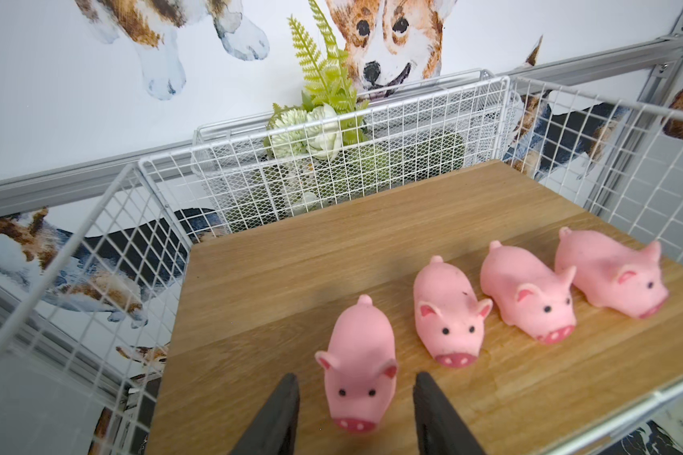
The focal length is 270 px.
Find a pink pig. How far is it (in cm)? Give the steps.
Location: (619, 281)
Opposite edges: (607, 306), (617, 241)
Size in pixels = sqrt((617 - 607)^2 + (306 - 241)^2) = 66 px
Actual size ≈ 3.1 cm
Distance from the camera = focal length * actual size / size in pixels = 270 * 3.1 / 66 = 12.7 cm
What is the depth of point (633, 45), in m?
0.470
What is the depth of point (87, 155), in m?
0.340
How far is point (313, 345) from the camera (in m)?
0.142
